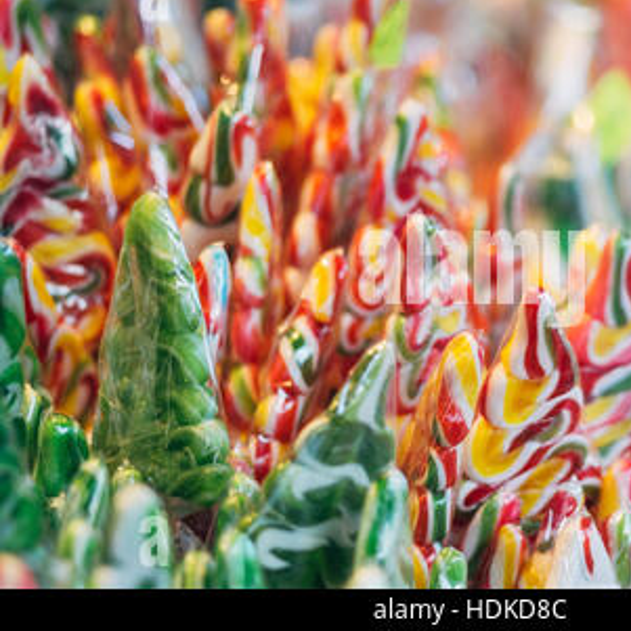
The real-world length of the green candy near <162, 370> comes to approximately 9.5 centimeters.
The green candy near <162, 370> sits 52.6 centimeters from the camera.
